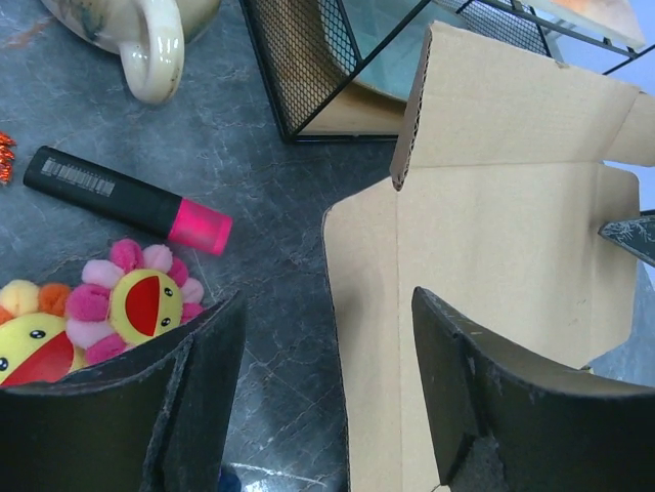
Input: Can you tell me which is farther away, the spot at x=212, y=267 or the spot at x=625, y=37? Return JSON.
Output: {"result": "spot at x=625, y=37"}
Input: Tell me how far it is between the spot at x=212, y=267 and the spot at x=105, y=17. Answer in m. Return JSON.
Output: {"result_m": 0.142}
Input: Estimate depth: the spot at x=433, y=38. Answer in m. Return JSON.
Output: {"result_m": 0.151}
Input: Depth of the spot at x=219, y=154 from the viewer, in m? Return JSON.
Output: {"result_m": 0.272}
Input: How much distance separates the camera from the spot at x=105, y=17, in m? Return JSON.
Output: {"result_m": 0.199}
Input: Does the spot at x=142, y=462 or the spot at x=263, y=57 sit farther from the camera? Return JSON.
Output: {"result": "spot at x=263, y=57"}
